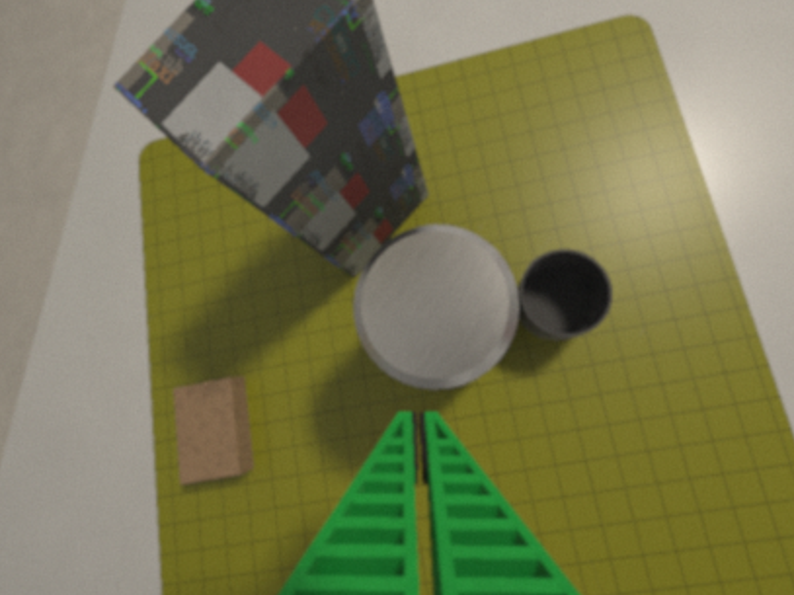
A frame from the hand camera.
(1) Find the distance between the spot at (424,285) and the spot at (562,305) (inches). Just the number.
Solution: 5.4
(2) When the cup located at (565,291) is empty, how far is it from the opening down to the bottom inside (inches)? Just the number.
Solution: 1.6
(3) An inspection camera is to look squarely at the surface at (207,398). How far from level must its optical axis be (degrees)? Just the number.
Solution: 90
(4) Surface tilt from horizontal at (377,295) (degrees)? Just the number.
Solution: 0
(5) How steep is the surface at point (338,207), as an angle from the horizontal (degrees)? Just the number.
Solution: 90
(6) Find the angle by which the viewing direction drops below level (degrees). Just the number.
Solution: 77
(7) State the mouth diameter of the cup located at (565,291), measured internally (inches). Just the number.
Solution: 1.8
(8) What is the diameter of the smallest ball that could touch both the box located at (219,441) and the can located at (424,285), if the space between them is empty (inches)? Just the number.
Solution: 4.4
